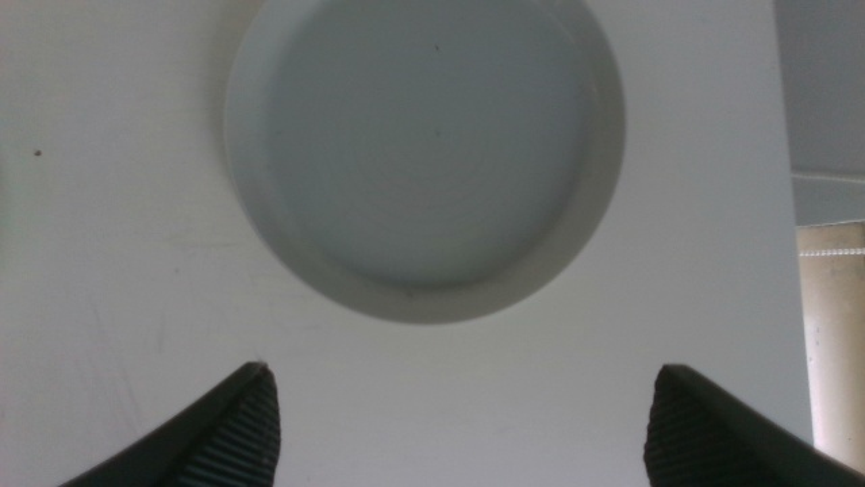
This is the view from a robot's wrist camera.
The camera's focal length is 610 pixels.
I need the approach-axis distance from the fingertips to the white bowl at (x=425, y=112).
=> 20.4 cm
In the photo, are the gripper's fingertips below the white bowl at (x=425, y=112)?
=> yes
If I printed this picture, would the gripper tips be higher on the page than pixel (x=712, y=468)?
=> yes
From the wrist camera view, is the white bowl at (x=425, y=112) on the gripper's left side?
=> yes
